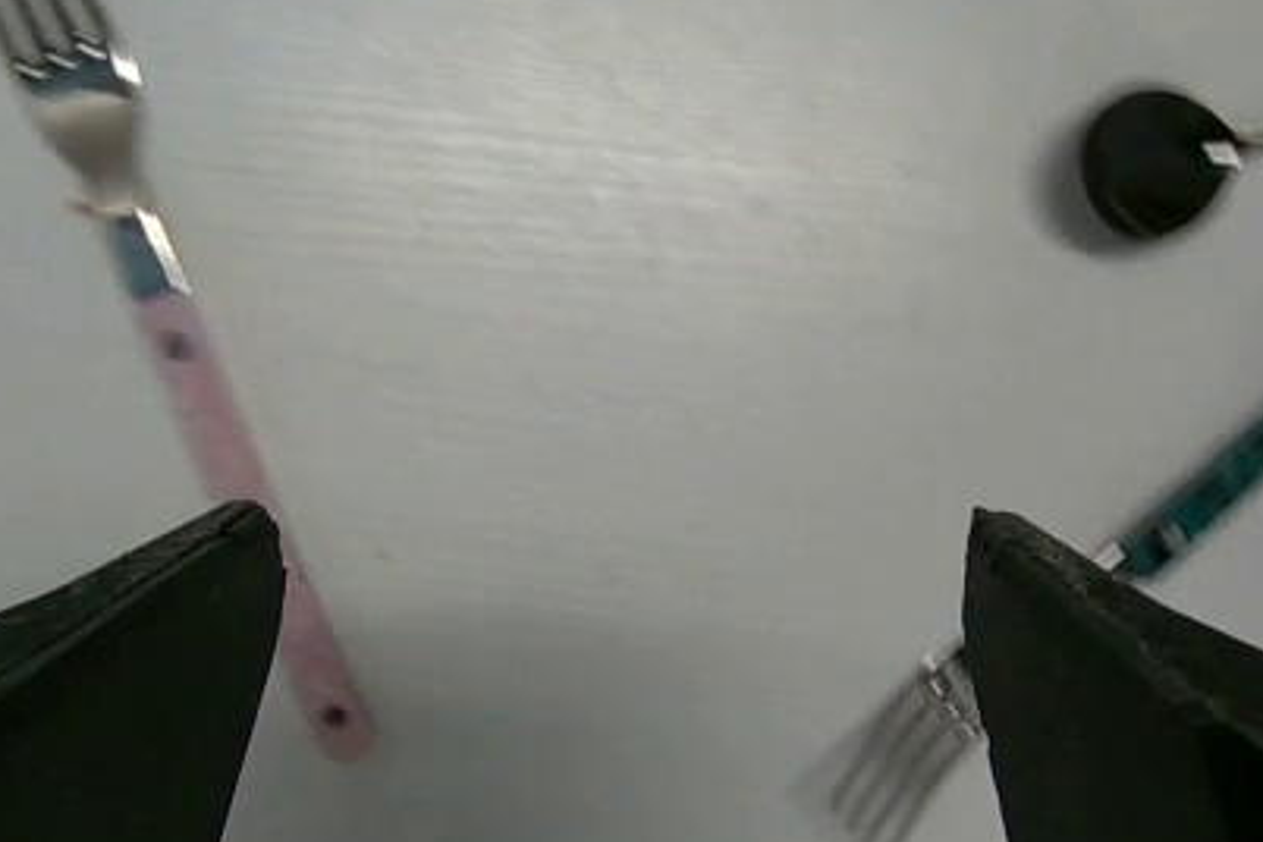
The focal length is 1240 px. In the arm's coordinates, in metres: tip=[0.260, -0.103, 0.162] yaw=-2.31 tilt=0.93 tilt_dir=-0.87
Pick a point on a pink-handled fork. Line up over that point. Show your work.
Pink-handled fork: at (183, 369)
Where the gripper would land: (539, 483)
Gap right in the image ≈ -0.082 m
Gap up in the image ≈ 0.027 m
Image right, in the arm's axes = (cos(yaw), sin(yaw)) = (cos(-2.31), sin(-2.31)) = (-0.674, -0.739)
Image up, in the arm's axes = (-sin(yaw), cos(yaw)) = (0.739, -0.674)
Move = gap right × image right + gap up × image up = -0.082 × (-0.674, -0.739) + 0.027 × (0.739, -0.674) = (0.075, 0.042) m
Target = tip + move = (0.260, -0.103) + (0.075, 0.042) = (0.335, -0.061) m
Length of the move = √(0.075² + 0.042²) = 0.086 m
Already lined up (within 0.02 m)? 0.086 ≥ 0.02, so no
